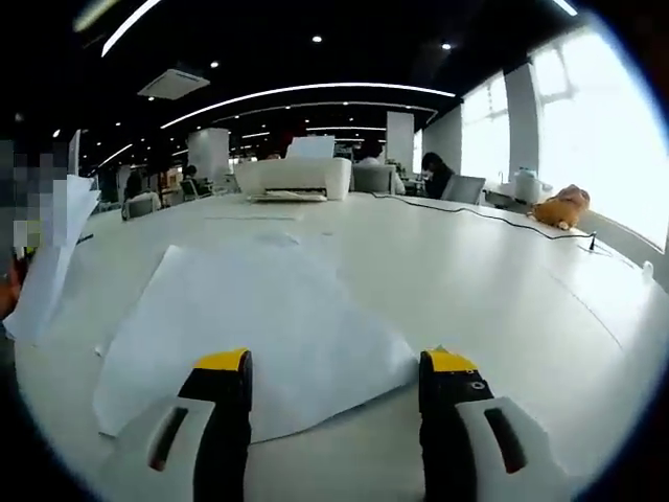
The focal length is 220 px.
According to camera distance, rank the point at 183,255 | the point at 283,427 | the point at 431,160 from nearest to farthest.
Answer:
the point at 283,427 < the point at 183,255 < the point at 431,160

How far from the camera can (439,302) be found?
0.570 ft

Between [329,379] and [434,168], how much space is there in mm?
2562

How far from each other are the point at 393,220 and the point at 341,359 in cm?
39.6

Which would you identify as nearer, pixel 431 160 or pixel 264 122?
pixel 431 160

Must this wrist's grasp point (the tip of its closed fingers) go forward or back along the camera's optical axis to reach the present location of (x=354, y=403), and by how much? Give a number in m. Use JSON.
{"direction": "back", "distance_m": 0.037}

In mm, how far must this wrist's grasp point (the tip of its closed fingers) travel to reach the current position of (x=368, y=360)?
14

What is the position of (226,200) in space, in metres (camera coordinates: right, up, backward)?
(-0.460, 0.229, -0.836)

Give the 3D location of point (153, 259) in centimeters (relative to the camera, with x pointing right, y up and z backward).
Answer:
(-28.0, -0.9, -25.4)

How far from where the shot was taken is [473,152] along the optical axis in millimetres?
2959

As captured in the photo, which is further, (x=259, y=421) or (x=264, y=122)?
(x=264, y=122)

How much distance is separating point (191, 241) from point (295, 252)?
8.26 inches

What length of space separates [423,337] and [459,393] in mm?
76

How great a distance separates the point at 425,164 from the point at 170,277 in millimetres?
2647

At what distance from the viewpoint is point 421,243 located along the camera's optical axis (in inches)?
12.82

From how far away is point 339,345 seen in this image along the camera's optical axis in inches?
5.18

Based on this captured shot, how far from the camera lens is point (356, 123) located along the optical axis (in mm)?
5295

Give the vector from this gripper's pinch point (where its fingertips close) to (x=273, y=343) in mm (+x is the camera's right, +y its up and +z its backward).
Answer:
(-51, -3, -3)

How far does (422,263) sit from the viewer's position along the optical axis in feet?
0.84

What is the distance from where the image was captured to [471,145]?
298.0cm

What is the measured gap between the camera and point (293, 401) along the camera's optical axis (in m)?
0.09

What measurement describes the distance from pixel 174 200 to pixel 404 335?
15.132 feet

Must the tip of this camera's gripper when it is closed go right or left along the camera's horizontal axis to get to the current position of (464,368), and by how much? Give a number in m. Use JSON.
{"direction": "right", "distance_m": 0.047}

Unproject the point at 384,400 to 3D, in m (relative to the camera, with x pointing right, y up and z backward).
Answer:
(0.025, -0.075, -0.093)

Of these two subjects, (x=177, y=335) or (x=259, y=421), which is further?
(x=177, y=335)

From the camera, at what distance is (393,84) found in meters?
2.92

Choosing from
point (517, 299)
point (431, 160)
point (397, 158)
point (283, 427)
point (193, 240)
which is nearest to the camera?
point (283, 427)
